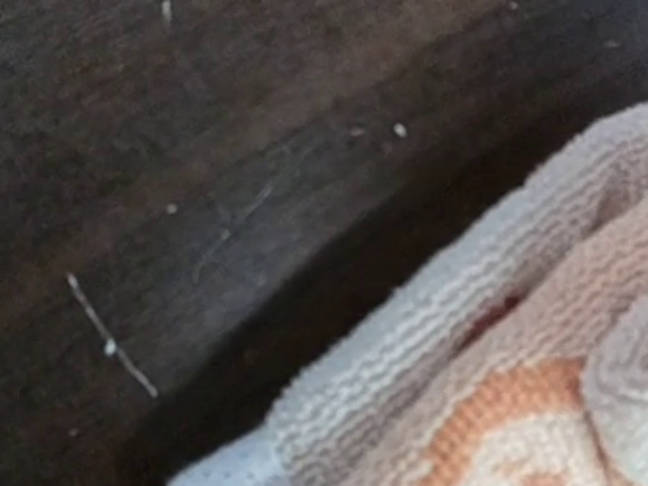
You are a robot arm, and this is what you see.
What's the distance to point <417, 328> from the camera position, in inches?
3 inches
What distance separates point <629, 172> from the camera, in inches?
3 inches
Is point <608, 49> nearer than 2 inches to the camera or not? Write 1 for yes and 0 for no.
0
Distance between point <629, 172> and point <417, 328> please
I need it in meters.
0.03 meters
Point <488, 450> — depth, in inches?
3 inches
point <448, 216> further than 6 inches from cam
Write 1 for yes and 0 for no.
0
